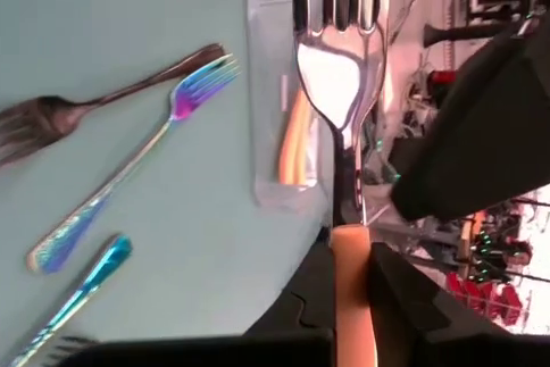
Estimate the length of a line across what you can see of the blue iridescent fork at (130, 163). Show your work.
Physical size ≈ 22.3 cm
Edge pixels: (34, 271), (230, 54)
Apparent size = √((230 − 34)² + (271 − 54)²) = 292 px
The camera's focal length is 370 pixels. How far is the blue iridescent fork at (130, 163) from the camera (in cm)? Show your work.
Depth = focal length × physical size / apparent size = 370 × 22.3 / 292 = 28.3 cm
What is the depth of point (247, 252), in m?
0.395
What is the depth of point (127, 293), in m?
0.270
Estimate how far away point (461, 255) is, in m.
3.346
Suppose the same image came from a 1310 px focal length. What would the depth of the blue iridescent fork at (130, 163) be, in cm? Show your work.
Depth = focal length × physical size / apparent size = 1310 × 22.3 / 292 = 100.0 cm
